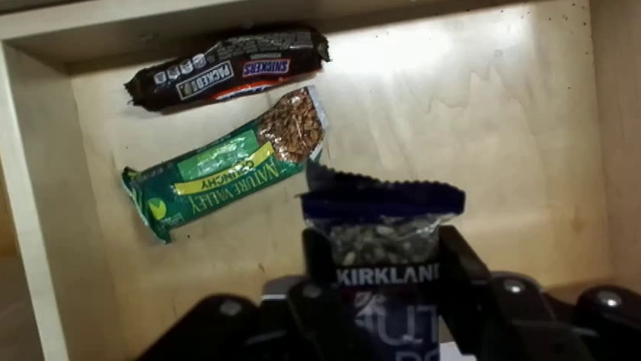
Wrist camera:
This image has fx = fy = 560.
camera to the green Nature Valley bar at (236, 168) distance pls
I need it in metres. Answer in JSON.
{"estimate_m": 0.346}
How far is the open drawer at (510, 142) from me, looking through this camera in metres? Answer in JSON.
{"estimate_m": 0.384}
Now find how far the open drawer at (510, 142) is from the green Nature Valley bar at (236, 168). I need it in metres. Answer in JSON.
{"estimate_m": 0.184}
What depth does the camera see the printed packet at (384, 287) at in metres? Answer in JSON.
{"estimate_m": 0.153}
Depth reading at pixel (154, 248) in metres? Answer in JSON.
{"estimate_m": 0.371}
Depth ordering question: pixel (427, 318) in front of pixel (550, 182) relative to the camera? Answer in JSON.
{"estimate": true}
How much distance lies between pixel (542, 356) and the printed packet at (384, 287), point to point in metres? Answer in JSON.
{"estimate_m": 0.062}
